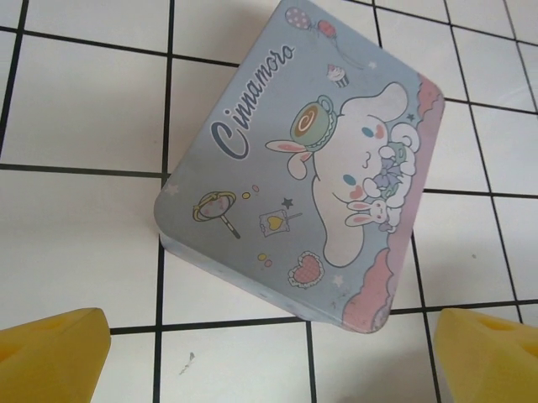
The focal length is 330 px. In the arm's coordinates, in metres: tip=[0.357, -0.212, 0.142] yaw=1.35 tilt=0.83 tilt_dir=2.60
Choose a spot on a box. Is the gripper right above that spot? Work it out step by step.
Box: at (290, 199)
Going straight down, the gripper lands at: (204, 317)
Error right in the image ≈ 0.029 m
Error up in the image ≈ 0.058 m
Image right, in the arm's axes = (cos(yaw), sin(yaw)) = (cos(1.35), sin(1.35)) = (0.219, 0.976)
Image up, in the arm's axes = (-sin(yaw), cos(yaw)) = (-0.976, 0.219)
Move = error right × image right + error up × image up = 0.029 × (0.219, 0.976) + 0.058 × (-0.976, 0.219) = (-0.050, 0.041) m
New position = tip + move = (0.357, -0.212) + (-0.050, 0.041) = (0.307, -0.171) m
Length of the move = √((-0.050)² + 0.041²) = 0.065 m
Lined up (within 0.02 m)? 0.065 ≥ 0.02, so no
